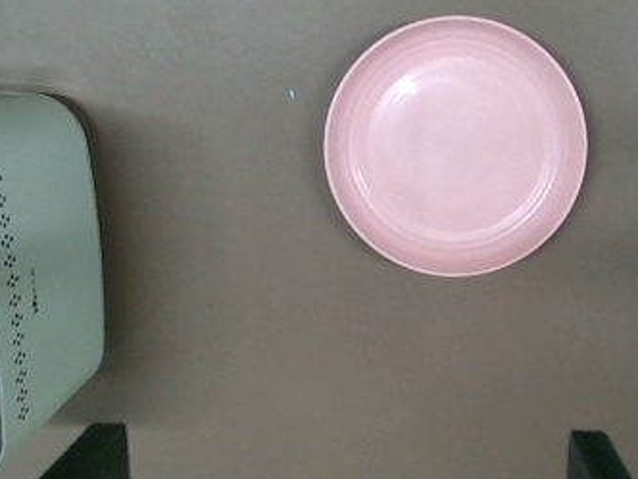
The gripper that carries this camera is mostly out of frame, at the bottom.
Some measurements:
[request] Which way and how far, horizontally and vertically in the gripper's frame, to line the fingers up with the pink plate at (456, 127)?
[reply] right by 5.7 cm, then up by 7.3 cm
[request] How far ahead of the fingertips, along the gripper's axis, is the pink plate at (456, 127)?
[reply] 42.7 cm
